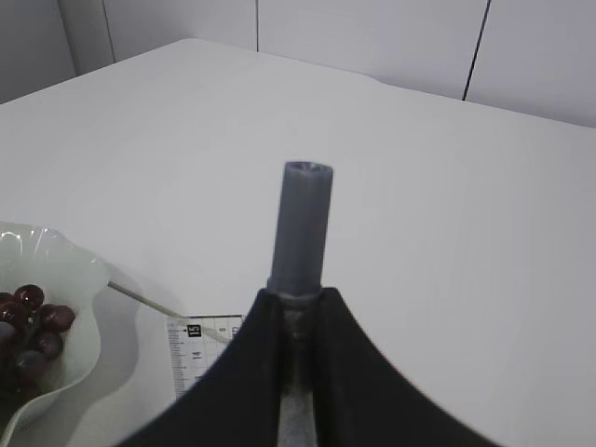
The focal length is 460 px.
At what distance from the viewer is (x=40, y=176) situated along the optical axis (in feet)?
1.696

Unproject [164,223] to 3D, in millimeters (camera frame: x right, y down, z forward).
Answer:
(-135, 17, 455)

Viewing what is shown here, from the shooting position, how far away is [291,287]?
4.23 inches

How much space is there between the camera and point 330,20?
793mm

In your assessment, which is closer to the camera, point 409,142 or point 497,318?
point 497,318

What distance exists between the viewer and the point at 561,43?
2.126 ft

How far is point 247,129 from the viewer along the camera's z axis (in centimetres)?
62.8

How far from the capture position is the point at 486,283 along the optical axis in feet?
1.315

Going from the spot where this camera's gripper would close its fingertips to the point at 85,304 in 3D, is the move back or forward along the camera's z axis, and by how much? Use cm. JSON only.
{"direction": "forward", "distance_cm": 19.1}

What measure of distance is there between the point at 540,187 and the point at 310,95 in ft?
1.203

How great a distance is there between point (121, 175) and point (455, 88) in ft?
1.752

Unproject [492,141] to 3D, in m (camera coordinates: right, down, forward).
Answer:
(0.260, -0.088, 0.623)

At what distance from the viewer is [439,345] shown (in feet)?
1.131

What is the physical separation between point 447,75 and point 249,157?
38.3cm

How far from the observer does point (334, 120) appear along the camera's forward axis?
66.2 cm

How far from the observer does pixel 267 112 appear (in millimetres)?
678

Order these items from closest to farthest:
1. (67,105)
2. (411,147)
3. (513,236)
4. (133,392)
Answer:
(133,392) < (513,236) < (411,147) < (67,105)

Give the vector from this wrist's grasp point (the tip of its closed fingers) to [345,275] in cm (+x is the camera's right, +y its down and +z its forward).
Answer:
(4.2, 3.6, 28.2)

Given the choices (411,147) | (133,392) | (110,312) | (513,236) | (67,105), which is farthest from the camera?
(67,105)

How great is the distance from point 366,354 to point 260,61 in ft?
2.731

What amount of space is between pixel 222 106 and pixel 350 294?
41.1cm

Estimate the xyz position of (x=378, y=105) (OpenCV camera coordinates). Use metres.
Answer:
(0.122, -0.156, 0.710)

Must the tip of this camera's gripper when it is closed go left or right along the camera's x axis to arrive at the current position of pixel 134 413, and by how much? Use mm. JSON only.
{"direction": "left", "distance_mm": 104}

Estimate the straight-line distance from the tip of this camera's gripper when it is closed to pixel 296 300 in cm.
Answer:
1.5

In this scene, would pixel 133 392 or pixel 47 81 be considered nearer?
pixel 133 392

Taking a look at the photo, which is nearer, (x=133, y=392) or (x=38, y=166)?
(x=133, y=392)

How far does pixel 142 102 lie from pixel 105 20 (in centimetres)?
50.2
